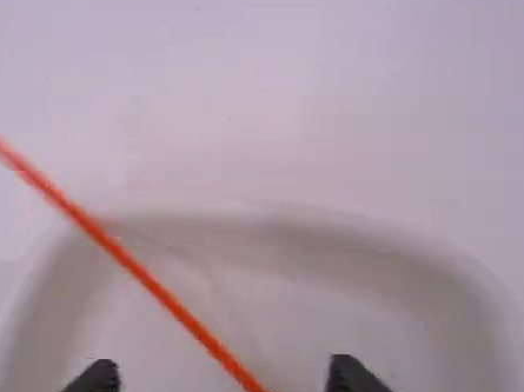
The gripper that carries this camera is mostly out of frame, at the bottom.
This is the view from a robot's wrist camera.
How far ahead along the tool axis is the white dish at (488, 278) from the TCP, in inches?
4.0 inches

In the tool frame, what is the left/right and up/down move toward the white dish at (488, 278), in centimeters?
Right: 11.7 centimeters, then down: 4.3 centimeters

